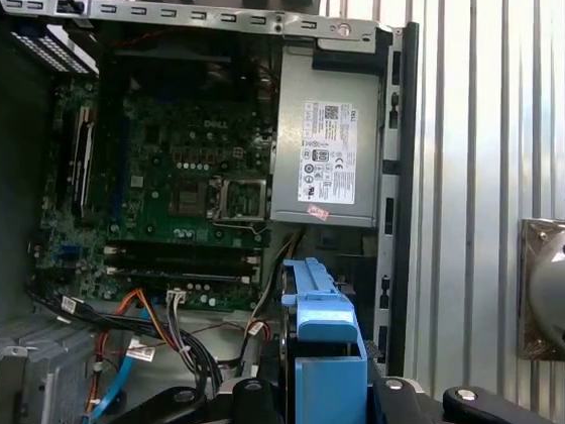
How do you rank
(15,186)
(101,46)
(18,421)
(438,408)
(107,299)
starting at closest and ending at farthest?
1. (438,408)
2. (18,421)
3. (101,46)
4. (15,186)
5. (107,299)

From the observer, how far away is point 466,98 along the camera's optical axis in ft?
1.545

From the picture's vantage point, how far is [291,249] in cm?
41.5

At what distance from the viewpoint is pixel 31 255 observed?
16.62 inches

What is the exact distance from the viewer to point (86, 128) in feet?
1.245

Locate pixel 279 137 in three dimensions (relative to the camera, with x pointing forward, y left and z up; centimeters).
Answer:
(30.2, 0.2, 5.6)

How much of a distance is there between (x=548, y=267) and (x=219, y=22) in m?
0.413

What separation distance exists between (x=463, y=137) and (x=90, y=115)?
1.337ft

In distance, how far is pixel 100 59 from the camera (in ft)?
1.253

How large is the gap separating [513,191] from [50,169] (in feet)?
1.728

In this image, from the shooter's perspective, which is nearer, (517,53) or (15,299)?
(15,299)

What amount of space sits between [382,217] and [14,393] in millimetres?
304

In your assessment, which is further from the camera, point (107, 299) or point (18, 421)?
point (107, 299)

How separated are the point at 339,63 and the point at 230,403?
0.852ft

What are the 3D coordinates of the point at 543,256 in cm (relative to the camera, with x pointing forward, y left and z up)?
(43.8, -29.1, -5.0)

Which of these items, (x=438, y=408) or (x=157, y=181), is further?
(x=157, y=181)

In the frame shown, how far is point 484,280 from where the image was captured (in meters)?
0.456

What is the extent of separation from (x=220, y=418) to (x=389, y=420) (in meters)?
0.043

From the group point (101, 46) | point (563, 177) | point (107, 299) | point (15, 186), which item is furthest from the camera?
point (563, 177)

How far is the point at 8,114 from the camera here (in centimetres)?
37.3

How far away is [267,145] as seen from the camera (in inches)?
17.43

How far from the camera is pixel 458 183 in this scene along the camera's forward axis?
0.464 meters

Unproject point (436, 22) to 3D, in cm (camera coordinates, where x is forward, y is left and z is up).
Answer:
(47.7, -18.8, 23.1)
